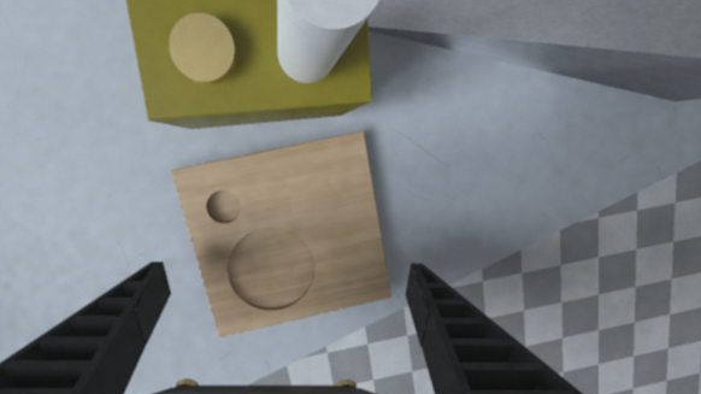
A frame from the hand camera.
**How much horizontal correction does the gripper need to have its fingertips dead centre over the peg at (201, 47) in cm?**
8 centimetres

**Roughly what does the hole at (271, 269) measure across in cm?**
4 centimetres

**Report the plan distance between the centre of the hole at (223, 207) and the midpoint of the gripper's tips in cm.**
4 centimetres

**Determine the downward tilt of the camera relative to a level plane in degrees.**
77 deg

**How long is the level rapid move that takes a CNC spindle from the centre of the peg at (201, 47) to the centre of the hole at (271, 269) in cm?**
8 centimetres

